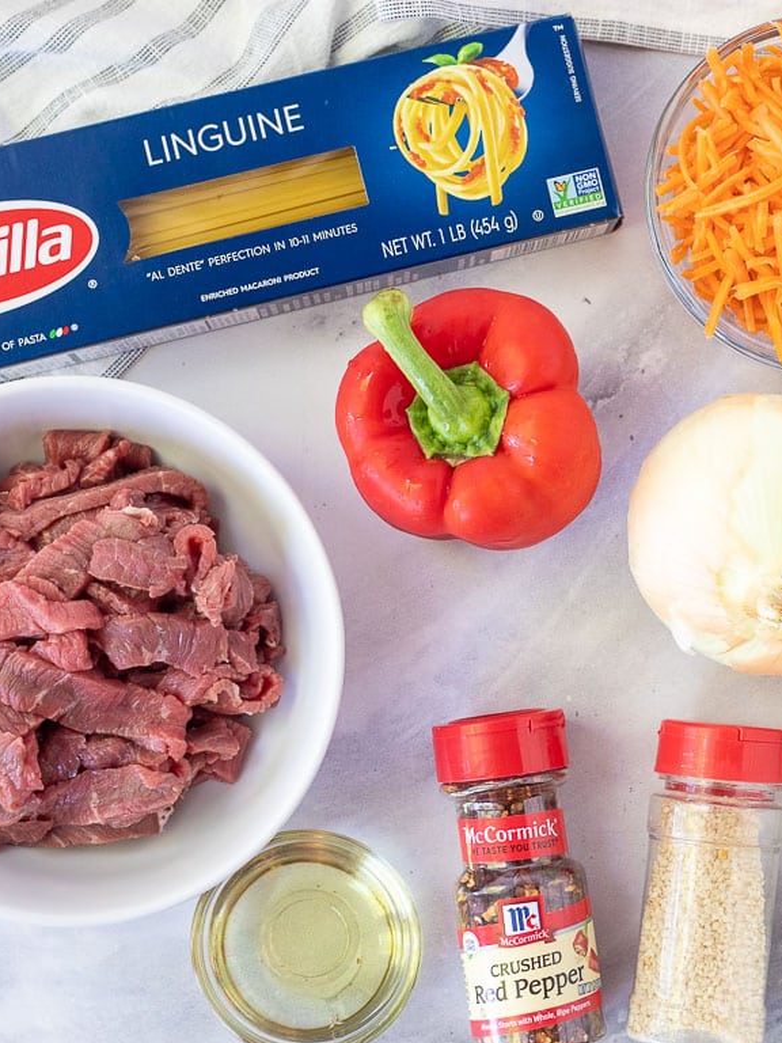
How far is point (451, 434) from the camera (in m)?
0.557
